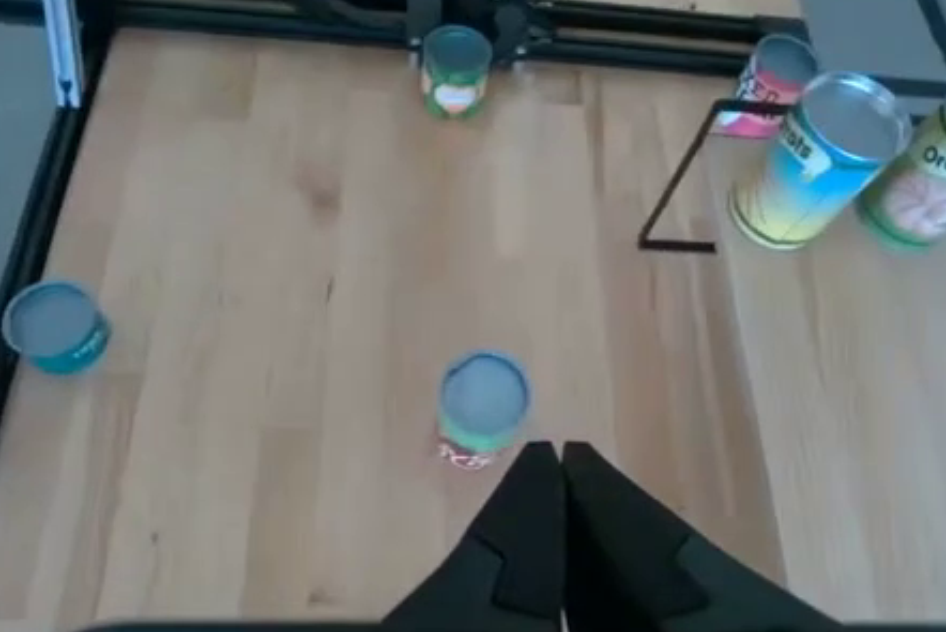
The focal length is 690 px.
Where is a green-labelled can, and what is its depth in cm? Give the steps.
Pixel: (456, 50)
Edges: (456, 26), (456, 116)
Size in the image = 116 - 26 = 90 px
True size: about 8.3 cm
Distance = focal length * true size / size in the image = 690 * 8.3 / 90 = 63.6 cm
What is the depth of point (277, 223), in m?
0.611
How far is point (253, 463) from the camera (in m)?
0.520
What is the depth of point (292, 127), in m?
0.657
